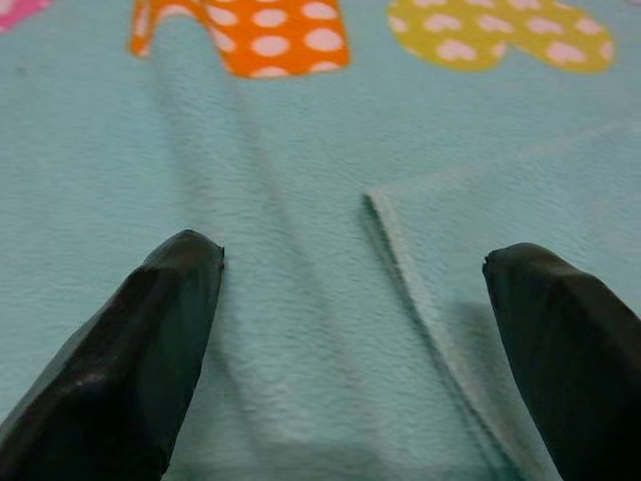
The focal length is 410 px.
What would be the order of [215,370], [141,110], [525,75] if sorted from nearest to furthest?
[215,370], [141,110], [525,75]

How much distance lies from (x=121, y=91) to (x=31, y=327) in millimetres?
96

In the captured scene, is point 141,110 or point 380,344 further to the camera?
point 141,110

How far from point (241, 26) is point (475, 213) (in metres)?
0.144

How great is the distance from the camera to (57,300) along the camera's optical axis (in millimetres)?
110

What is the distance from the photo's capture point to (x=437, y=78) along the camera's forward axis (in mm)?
182

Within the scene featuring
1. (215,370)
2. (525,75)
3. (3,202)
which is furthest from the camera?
(525,75)

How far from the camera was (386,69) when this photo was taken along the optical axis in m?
0.183

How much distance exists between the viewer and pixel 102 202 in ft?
0.419

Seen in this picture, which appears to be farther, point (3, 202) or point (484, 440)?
point (3, 202)

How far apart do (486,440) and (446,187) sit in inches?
3.08

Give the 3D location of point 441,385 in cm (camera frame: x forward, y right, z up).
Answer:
(10.3, 3.1, -3.8)

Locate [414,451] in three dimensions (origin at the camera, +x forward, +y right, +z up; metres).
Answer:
(0.094, 0.022, -0.050)

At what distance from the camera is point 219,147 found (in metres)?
0.138

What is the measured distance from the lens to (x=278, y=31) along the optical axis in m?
0.196

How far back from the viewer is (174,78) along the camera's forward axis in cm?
15.0

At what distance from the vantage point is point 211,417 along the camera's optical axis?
3.64 inches

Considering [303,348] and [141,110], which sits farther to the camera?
[141,110]

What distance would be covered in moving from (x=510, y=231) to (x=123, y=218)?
0.400ft

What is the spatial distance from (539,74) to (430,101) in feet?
0.213

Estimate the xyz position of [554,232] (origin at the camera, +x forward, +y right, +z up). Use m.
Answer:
(0.133, 0.077, 0.001)

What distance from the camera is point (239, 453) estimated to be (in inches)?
3.52

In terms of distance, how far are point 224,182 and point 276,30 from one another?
106mm
